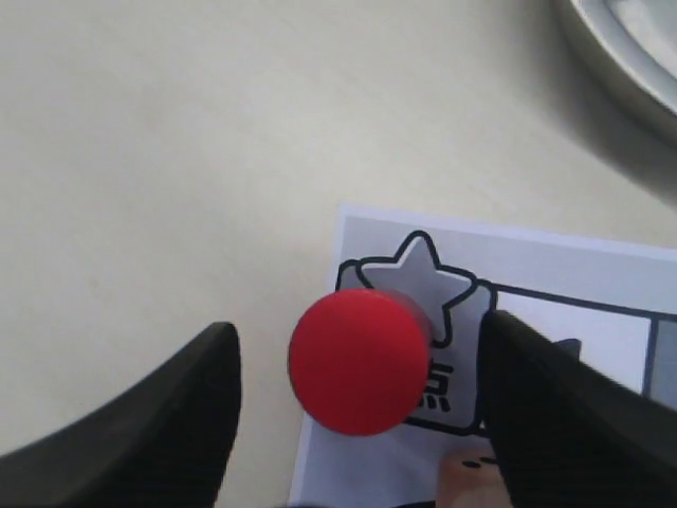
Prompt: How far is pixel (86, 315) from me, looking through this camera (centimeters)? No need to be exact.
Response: 20 centimeters

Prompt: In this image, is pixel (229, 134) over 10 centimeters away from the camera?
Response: yes

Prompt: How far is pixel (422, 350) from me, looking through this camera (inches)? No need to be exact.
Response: 5 inches

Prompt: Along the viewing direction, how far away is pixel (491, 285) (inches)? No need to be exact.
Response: 7 inches

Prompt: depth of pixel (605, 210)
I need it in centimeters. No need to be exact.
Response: 17 centimeters

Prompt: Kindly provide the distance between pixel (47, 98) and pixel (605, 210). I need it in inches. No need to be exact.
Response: 8 inches

